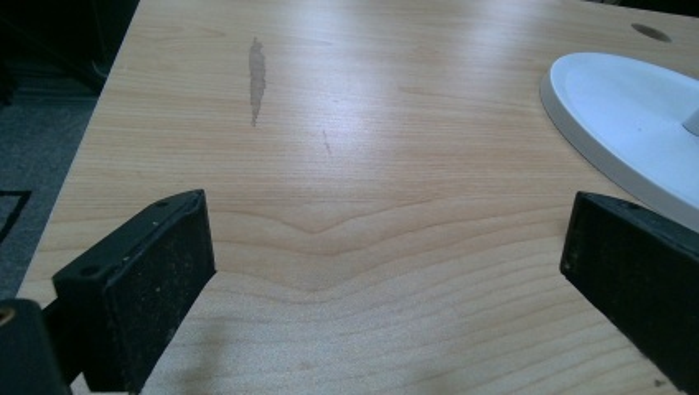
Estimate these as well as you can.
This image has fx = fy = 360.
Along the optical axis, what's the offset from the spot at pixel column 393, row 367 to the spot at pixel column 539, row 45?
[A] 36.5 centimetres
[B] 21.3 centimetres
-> [B]
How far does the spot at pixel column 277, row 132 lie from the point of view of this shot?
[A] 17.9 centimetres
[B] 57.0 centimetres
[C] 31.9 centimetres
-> [A]
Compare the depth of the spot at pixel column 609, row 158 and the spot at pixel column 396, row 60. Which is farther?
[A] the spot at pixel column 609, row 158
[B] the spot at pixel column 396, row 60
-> [B]
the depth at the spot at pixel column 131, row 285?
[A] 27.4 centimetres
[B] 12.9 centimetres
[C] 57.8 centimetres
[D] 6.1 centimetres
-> [D]
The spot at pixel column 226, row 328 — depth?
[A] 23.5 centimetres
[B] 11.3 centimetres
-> [B]
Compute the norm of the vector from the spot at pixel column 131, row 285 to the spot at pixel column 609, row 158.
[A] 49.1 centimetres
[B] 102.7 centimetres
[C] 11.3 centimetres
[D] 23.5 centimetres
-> [D]
